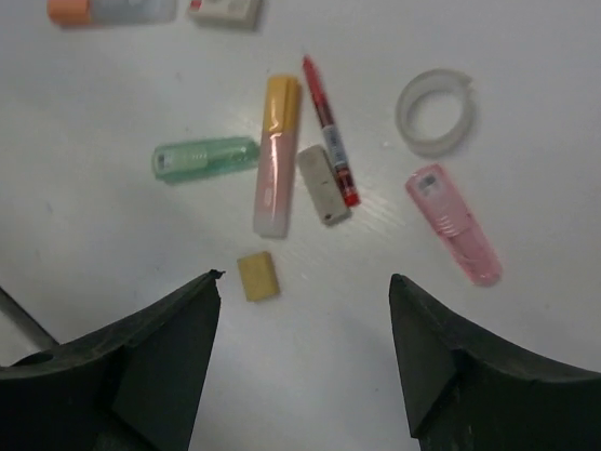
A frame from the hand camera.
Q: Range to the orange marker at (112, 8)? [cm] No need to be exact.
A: 36
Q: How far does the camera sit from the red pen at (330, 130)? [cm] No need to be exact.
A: 30
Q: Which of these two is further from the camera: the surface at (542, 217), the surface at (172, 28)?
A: surface at (172, 28)
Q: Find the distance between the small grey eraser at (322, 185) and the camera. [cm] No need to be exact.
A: 29
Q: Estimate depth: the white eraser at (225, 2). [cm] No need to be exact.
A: 32
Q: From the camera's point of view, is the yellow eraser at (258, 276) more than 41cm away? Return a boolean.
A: False
